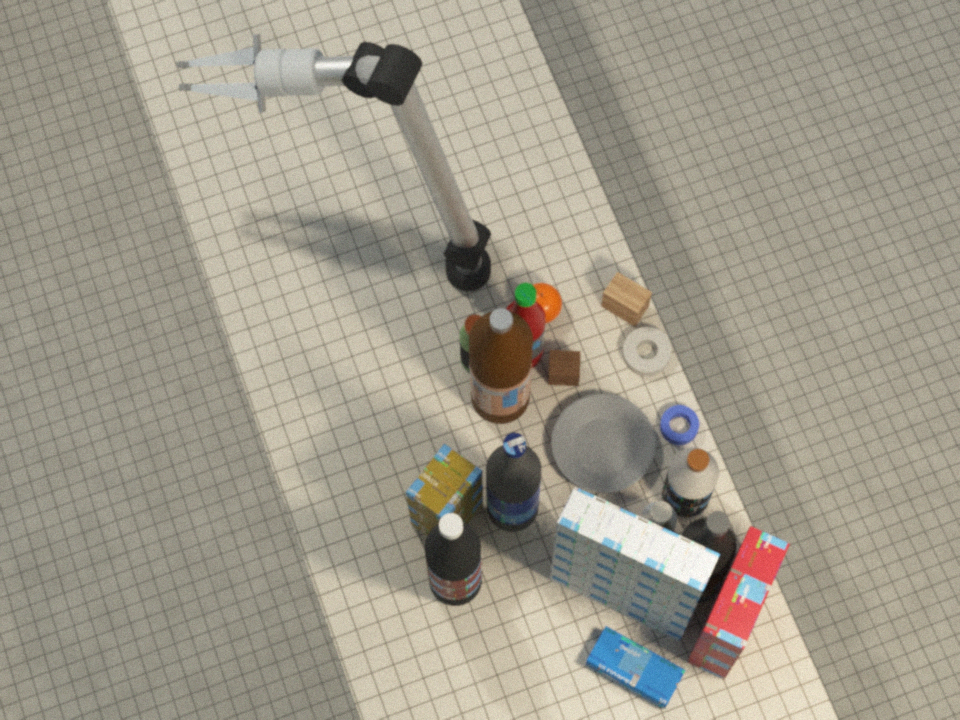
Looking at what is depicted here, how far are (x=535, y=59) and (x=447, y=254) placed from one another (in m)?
0.422

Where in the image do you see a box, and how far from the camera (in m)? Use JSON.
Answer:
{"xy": [629, 563], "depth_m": 2.352}

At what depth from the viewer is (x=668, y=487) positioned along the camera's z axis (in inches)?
101.65

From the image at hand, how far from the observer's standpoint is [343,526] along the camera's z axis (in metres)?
2.661

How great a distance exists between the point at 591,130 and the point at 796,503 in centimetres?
83.6

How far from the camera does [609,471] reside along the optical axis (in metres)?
2.683

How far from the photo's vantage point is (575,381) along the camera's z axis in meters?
2.715

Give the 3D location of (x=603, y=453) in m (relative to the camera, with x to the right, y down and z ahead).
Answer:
(0.181, 0.137, 2.692)

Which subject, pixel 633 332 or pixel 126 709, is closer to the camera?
pixel 633 332

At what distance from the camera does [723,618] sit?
7.850 feet

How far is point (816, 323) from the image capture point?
344.7 centimetres

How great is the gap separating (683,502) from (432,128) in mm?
635

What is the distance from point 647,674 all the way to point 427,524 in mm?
371

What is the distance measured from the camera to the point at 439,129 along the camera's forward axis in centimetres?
288.4

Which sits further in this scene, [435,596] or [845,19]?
[845,19]

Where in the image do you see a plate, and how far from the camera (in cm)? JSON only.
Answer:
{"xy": [603, 443], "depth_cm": 269.8}

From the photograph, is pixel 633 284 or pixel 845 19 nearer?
pixel 633 284

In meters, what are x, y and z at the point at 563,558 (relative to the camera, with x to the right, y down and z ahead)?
(0.113, 0.269, 2.486)

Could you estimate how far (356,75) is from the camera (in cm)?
247.8
